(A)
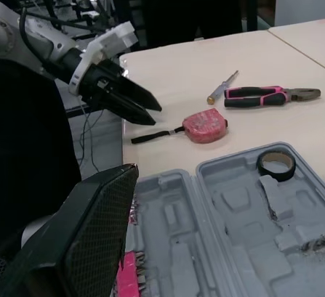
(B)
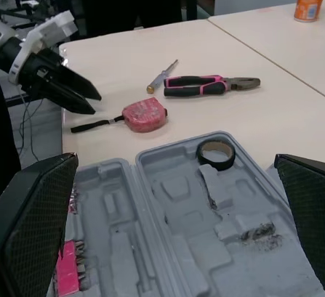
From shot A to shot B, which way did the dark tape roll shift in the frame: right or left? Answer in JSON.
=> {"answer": "left"}
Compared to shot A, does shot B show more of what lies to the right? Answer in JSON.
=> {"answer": "yes"}
